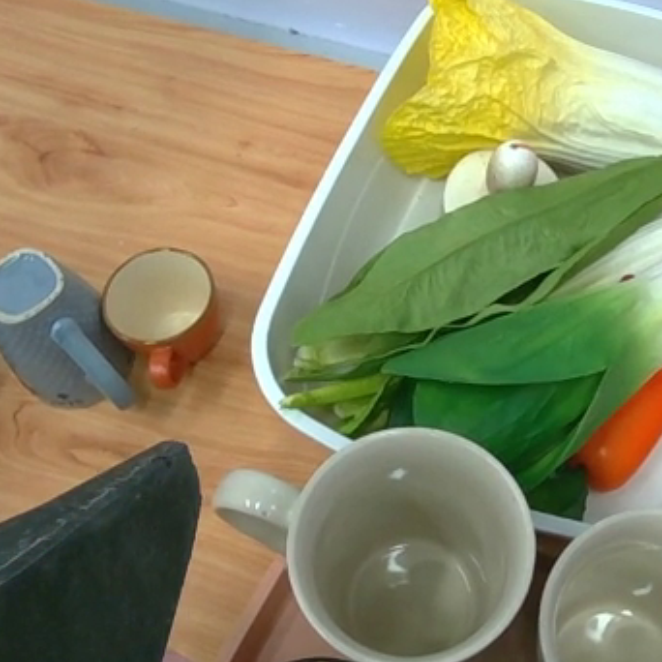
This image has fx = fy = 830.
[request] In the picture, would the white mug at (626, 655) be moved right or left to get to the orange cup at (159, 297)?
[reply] Left
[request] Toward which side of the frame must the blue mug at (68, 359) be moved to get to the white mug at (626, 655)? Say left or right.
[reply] Right
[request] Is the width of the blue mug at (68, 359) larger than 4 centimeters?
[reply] Yes
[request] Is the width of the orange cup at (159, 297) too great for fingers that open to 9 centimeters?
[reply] No
